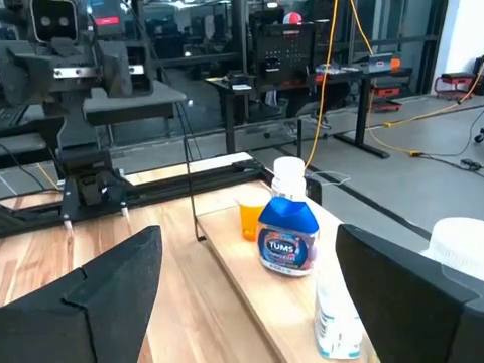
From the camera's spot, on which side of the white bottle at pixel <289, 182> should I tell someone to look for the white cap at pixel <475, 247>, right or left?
right

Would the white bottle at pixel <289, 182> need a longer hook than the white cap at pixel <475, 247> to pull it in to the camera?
yes

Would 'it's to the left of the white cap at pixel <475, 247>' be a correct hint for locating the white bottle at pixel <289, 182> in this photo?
yes

